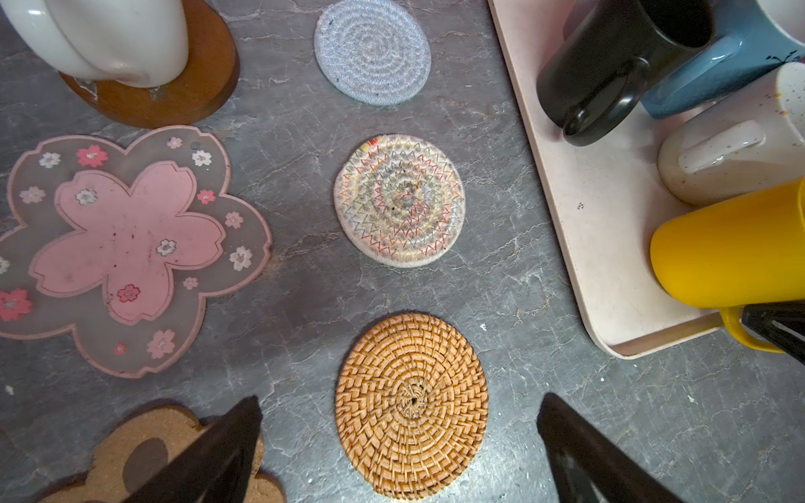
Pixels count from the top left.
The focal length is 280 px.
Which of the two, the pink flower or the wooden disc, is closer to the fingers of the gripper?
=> pink flower
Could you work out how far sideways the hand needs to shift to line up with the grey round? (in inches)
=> 0.8 to the left
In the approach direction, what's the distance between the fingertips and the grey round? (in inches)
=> 9.3
